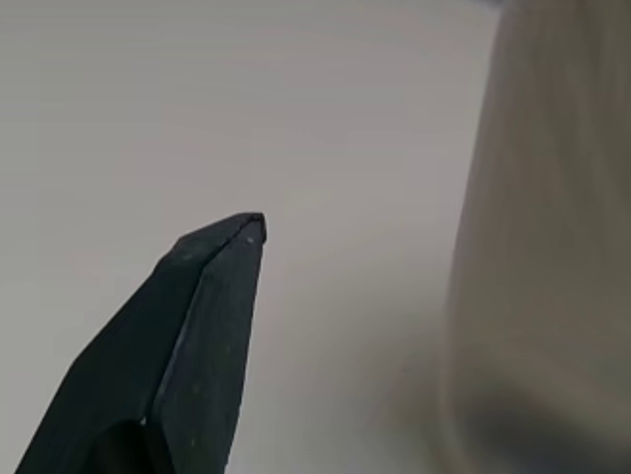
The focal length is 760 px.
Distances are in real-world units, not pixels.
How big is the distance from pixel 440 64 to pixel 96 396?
751mm

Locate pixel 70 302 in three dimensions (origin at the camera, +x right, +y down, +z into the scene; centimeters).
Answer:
(-11.9, 3.1, 39.3)

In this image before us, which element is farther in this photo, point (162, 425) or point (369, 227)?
point (369, 227)

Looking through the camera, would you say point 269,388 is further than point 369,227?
No

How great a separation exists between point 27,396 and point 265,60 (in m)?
0.470

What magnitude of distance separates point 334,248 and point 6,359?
0.602 feet

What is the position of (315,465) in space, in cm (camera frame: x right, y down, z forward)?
(0.1, 9.0, 31.3)

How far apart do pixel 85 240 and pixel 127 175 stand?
0.082 metres

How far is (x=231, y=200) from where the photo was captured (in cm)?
49.5

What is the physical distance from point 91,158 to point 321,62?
298mm

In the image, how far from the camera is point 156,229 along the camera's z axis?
0.458 meters

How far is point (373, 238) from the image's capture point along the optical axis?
1.539ft

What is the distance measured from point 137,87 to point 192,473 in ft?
1.954

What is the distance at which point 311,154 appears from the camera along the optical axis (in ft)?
1.852

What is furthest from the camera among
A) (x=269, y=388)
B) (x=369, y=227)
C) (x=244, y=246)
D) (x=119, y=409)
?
(x=369, y=227)

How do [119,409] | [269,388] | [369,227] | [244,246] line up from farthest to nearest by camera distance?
[369,227]
[269,388]
[244,246]
[119,409]

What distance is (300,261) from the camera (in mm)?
441

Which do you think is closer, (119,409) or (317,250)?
(119,409)

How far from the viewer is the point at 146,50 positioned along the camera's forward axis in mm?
722

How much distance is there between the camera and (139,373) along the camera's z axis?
0.082 m

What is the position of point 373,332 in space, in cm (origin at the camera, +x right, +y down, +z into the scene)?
(3.0, 4.8, 38.8)

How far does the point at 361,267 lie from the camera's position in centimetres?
44.0

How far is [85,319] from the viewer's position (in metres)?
0.382
